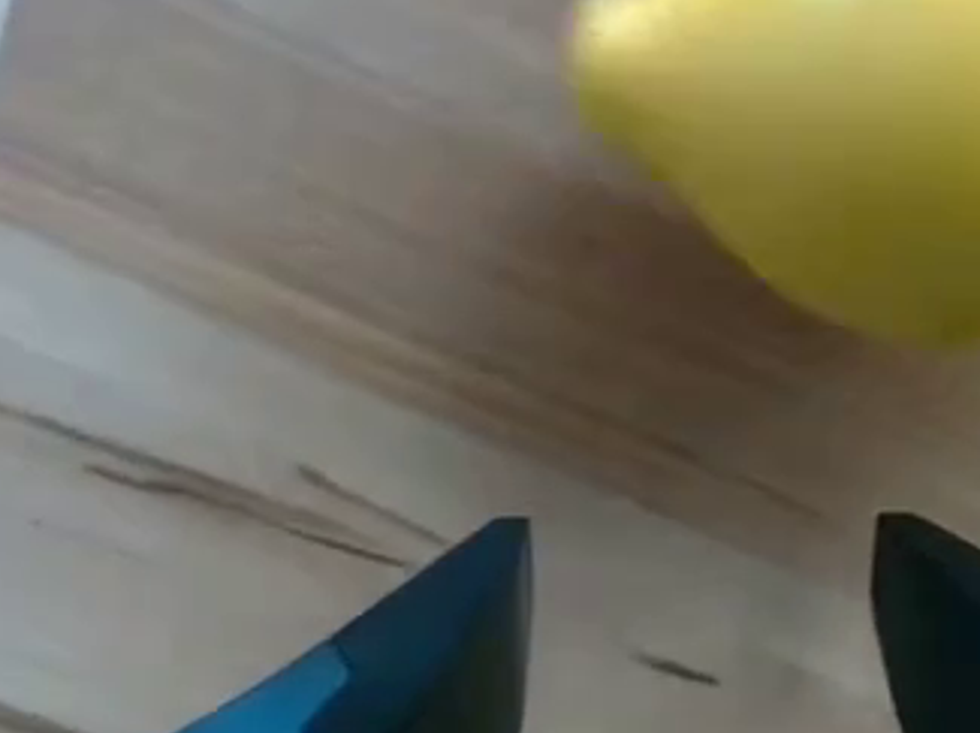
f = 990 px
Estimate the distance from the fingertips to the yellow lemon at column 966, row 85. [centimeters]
~5.7 cm.
